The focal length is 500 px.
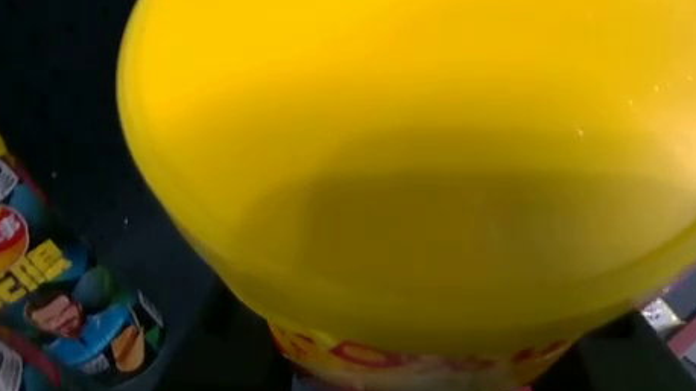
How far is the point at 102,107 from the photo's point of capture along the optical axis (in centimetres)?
41.0

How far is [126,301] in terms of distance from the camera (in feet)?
1.10

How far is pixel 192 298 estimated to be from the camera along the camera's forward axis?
404 millimetres

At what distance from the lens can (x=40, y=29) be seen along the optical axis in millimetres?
365

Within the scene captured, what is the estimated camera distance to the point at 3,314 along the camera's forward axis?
290mm

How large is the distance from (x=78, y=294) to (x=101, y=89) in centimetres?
17.8

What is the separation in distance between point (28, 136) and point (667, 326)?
32.29 inches

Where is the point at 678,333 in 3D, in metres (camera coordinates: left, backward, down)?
(-0.488, -0.703, 0.204)

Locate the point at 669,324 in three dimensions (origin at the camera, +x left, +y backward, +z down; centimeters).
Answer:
(-47.5, -70.5, 19.1)

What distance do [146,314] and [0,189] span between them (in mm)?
138

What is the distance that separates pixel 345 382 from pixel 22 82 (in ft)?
1.33

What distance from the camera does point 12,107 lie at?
0.38 m

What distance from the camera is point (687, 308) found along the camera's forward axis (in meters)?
0.73

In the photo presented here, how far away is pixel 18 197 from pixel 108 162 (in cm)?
17.7

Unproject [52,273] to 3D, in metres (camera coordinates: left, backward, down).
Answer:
(0.168, -0.288, 0.045)

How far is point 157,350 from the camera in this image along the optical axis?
0.37 m

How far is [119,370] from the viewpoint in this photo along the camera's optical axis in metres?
0.35

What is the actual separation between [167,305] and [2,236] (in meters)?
0.16
